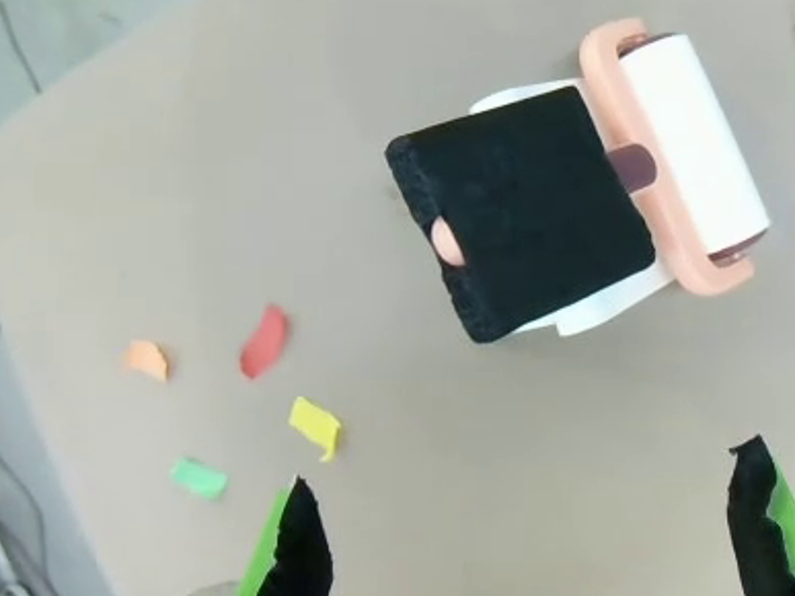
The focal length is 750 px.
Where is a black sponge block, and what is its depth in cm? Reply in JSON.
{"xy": [520, 179], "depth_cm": 27.6}
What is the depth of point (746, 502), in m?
0.12
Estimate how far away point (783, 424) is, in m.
0.38
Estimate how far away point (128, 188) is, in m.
0.45
